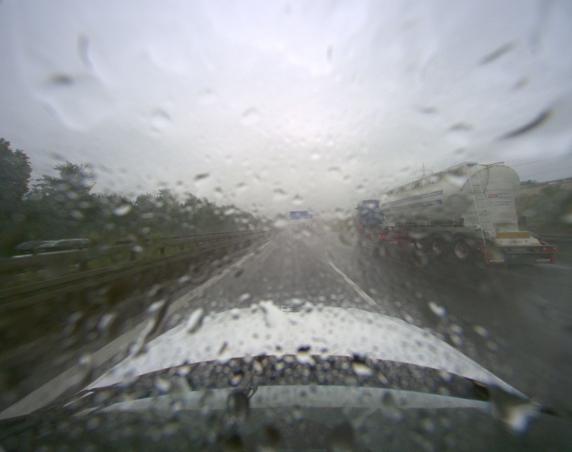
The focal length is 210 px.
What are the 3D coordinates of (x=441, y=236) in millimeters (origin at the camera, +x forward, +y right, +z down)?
(9172, 6489, 473)

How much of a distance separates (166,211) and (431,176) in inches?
2118

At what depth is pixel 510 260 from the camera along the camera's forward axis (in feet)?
21.5

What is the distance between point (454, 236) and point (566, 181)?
23.3ft

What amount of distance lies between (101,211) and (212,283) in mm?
36115

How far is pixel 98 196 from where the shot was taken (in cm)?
3548

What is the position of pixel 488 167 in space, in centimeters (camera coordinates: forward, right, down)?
(712, 660, -187)

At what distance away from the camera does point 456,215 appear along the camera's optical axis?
8475 millimetres

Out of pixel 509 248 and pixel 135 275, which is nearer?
pixel 135 275

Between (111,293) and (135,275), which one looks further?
(135,275)

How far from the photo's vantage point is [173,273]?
23.0ft

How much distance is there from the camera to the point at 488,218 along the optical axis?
739 cm

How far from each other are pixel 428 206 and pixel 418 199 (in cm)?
80

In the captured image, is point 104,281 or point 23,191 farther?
point 23,191

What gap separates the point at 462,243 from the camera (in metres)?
7.93

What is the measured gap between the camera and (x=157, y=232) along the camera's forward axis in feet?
38.4

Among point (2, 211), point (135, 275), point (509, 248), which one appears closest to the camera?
point (135, 275)

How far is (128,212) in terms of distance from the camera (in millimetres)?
37413

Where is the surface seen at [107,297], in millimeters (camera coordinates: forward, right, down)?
(4533, -3862, 1524)

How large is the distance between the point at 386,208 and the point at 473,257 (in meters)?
6.85

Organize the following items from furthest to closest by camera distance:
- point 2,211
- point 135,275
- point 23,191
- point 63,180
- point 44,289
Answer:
point 63,180 > point 23,191 > point 2,211 > point 135,275 > point 44,289

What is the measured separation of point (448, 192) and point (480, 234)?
1.99 m

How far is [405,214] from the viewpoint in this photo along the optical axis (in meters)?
12.2
